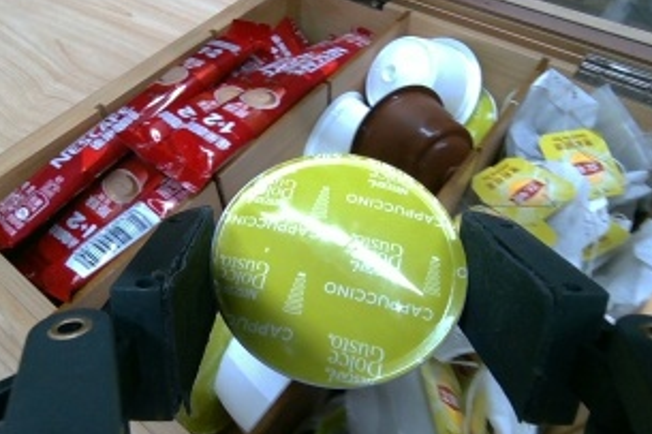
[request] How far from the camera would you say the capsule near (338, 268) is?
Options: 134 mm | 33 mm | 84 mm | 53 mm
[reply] 84 mm
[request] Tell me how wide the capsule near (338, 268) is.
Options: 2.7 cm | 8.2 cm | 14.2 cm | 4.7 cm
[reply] 4.7 cm
